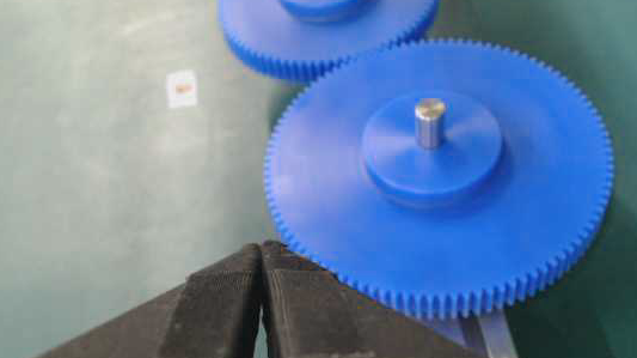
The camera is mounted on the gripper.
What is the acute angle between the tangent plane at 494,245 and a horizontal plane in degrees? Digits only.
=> 2
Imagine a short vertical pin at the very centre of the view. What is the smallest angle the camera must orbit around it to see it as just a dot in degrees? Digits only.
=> 41
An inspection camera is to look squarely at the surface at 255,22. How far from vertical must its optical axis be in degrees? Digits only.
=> 2
